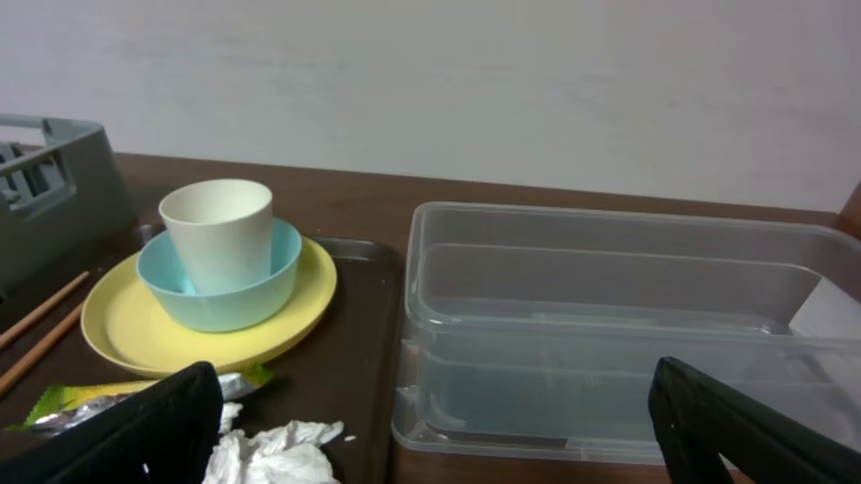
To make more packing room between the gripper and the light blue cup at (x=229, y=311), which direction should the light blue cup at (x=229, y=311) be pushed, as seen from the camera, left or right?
left

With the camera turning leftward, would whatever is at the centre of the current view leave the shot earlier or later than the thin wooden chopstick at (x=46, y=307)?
earlier

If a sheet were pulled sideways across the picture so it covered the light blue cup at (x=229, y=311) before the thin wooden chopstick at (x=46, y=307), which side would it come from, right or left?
right

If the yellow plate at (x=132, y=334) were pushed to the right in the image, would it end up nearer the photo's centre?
yes

